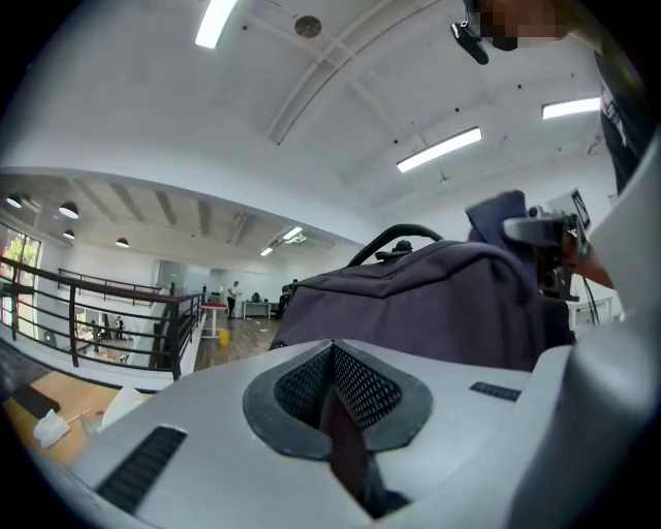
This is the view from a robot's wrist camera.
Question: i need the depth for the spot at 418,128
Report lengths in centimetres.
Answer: That's 165.8 centimetres.

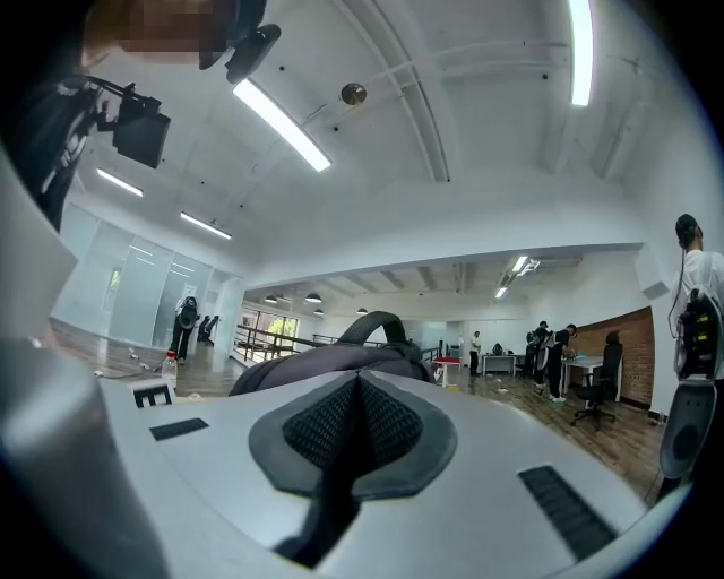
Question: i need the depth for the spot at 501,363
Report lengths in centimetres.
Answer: That's 398.6 centimetres.

